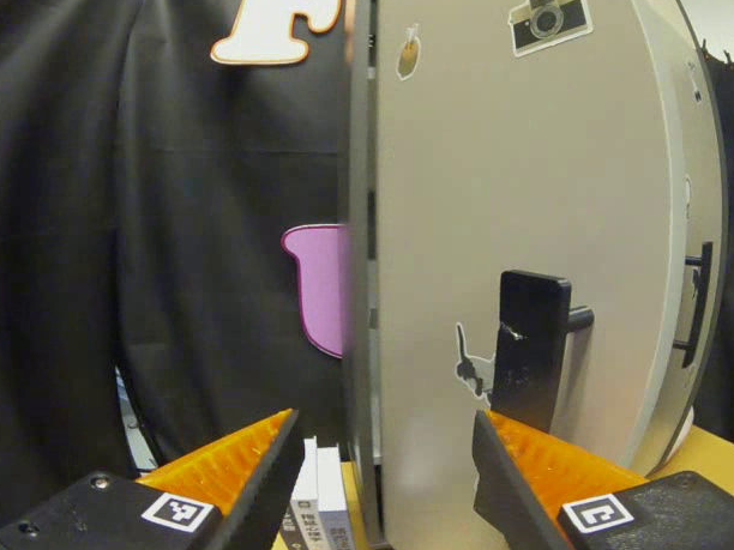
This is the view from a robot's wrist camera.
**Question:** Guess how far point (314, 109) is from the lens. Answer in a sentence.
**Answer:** As far as I can tell, point (314, 109) is 628 millimetres from the camera.

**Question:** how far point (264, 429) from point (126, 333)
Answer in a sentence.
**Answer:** Point (264, 429) and point (126, 333) are 613 millimetres apart.

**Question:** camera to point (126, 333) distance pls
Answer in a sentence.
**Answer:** The distance between the lens and point (126, 333) is 587 millimetres.

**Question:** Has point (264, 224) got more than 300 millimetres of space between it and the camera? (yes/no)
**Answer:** yes

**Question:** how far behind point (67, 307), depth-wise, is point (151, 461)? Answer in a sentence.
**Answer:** Along the optical axis, point (151, 461) is offset behind point (67, 307) by 218 millimetres.

